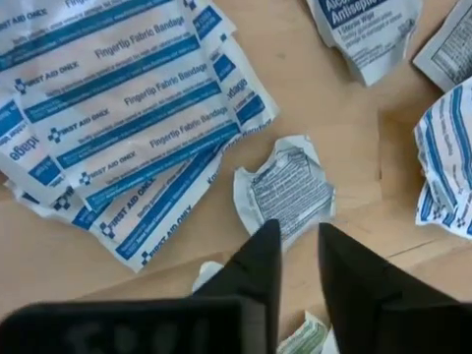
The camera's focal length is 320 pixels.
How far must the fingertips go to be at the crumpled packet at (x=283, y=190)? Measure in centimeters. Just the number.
2.4

